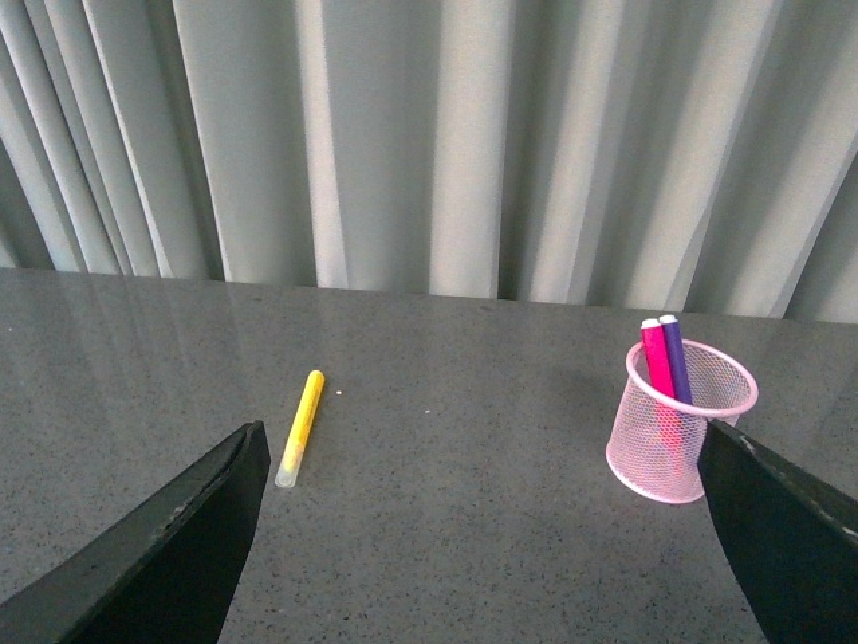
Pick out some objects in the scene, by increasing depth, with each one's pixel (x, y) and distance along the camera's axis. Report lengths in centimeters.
1. purple marker: [670, 326], 36.8 cm
2. pink marker: [652, 332], 37.5 cm
3. pink mesh cup: [654, 444], 38.6 cm
4. yellow marker: [286, 476], 40.8 cm
5. gray curtain: [697, 156], 56.3 cm

